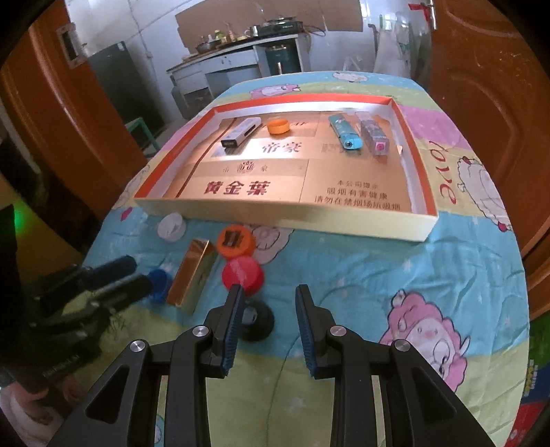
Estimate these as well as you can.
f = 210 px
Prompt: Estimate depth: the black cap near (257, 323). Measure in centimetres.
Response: 12.3 centimetres

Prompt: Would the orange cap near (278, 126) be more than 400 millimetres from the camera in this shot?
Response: No

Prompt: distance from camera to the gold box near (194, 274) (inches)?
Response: 6.0 inches

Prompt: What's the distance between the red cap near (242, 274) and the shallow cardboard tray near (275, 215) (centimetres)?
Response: 5.1 centimetres

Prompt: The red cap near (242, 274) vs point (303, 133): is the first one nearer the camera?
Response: Yes

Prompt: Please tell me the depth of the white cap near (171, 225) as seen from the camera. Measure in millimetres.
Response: 198 millimetres

